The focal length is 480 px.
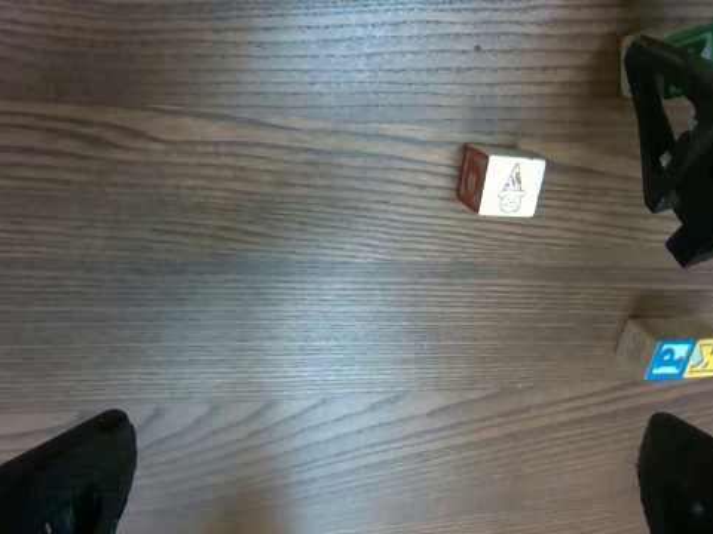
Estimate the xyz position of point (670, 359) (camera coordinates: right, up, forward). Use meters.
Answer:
(0.201, -0.059, 0.296)

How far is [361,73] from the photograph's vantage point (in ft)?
0.736

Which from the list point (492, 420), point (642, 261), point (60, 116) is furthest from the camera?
point (492, 420)

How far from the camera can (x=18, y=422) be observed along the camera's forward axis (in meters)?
0.265

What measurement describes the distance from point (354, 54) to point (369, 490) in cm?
27.8

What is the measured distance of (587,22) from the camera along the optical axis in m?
0.233

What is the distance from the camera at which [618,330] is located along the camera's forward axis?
1.046 feet

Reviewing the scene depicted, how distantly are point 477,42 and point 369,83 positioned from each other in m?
0.056

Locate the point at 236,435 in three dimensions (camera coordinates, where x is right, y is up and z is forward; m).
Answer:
(-0.072, -0.102, 0.295)

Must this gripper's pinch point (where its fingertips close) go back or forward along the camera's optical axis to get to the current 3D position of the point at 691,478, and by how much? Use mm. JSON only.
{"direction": "back", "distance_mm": 20}

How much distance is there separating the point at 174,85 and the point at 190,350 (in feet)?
0.447

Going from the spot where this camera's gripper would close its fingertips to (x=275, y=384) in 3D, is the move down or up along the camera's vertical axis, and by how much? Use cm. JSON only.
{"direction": "down", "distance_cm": 3.5}

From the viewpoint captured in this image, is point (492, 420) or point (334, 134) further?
point (492, 420)

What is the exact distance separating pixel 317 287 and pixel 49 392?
15.1 centimetres

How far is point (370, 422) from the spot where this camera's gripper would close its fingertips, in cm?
22.5

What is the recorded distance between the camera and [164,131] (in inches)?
8.64

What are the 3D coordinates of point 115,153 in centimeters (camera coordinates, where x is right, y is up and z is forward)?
(-10.7, 5.1, 21.9)

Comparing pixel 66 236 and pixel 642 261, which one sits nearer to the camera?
pixel 66 236

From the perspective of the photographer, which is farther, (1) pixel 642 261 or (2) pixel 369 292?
(1) pixel 642 261

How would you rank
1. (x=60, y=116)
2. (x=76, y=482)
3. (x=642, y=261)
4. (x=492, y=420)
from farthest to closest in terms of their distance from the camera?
(x=492, y=420), (x=642, y=261), (x=60, y=116), (x=76, y=482)

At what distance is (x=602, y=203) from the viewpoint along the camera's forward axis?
27.6 cm

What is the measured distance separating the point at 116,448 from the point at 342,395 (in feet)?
0.707

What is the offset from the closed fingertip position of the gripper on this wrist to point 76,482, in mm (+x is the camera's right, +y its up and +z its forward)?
(-48, 0, -17)

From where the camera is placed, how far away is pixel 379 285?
0.271m

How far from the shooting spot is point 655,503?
0.084m

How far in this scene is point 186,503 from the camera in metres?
0.309
